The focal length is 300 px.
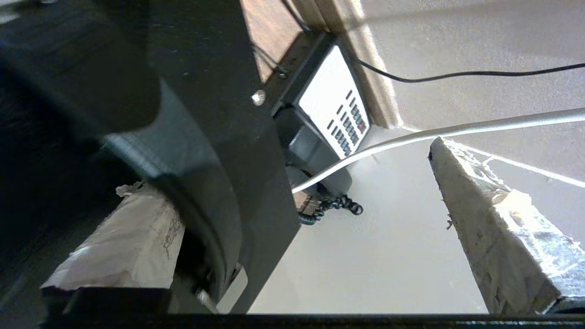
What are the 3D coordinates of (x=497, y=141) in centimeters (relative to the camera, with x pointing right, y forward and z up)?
(24.7, 35.1, 3.1)

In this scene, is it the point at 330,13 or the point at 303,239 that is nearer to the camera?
the point at 330,13

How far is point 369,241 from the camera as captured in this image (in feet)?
1.358

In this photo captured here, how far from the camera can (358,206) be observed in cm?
43.1

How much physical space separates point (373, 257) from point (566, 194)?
0.233m

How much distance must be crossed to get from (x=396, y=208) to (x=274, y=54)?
26.2 cm

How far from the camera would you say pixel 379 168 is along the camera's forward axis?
0.449 m

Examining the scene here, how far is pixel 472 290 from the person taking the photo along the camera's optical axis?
330 mm

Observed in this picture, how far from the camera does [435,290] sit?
34.6 centimetres

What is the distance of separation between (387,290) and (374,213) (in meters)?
0.104

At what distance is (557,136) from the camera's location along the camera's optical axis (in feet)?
0.937

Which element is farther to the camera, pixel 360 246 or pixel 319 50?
pixel 360 246

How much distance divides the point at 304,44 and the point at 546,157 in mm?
297

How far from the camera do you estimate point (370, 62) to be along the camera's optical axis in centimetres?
33.8

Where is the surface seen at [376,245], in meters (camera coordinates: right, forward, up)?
(0.114, 0.406, -0.109)

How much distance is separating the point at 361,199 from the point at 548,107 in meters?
0.250

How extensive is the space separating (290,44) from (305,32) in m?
0.021

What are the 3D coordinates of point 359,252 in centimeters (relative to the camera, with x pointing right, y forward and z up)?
(9.3, 41.5, -12.2)

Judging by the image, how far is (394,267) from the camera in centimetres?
38.2

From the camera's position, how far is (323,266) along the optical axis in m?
0.437
